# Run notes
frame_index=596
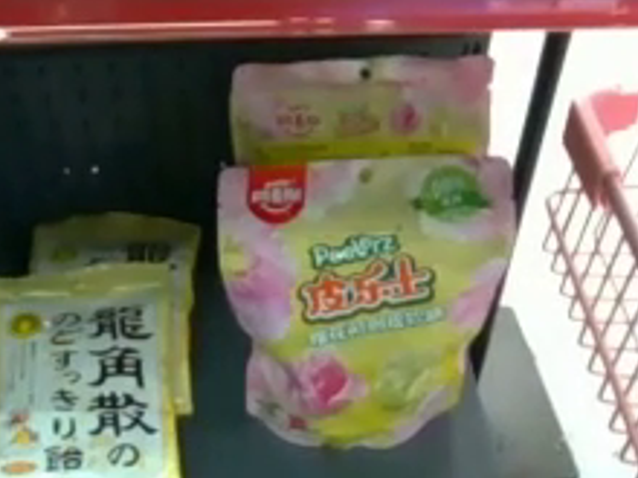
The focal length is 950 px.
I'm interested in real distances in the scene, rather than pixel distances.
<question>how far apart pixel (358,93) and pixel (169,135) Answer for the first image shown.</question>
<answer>17.4 cm</answer>
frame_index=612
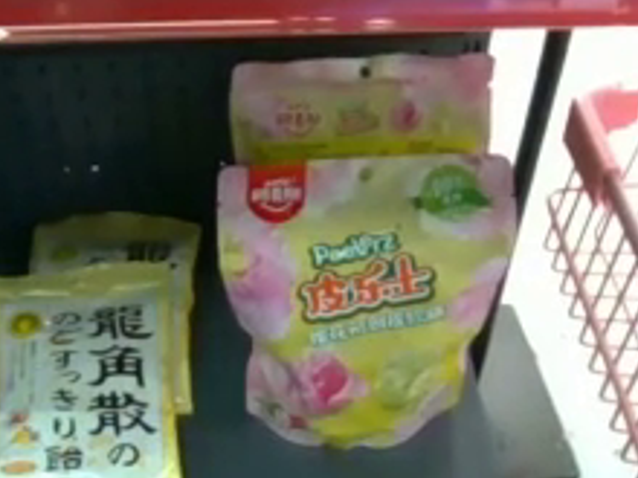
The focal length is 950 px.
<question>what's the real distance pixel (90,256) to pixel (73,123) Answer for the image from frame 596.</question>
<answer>9.9 cm</answer>
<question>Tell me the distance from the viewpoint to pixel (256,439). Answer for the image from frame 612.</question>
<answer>63.3 cm</answer>
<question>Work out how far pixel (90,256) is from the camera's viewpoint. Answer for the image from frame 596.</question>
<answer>70.3 cm</answer>
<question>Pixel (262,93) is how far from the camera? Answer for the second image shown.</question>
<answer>59.0 cm</answer>
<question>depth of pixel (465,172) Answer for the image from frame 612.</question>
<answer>56.0 cm</answer>
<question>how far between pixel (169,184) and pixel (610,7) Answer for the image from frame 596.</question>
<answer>48.0 cm</answer>
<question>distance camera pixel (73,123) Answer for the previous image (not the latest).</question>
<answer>70.1 cm</answer>
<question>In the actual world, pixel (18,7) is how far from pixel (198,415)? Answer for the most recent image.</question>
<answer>41.2 cm</answer>
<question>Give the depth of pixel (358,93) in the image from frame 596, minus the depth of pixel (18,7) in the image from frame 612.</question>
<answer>32.5 cm</answer>
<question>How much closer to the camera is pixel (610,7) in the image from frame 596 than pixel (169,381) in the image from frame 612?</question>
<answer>33.7 cm</answer>
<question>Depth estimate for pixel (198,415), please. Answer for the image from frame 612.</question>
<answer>64.5 cm</answer>
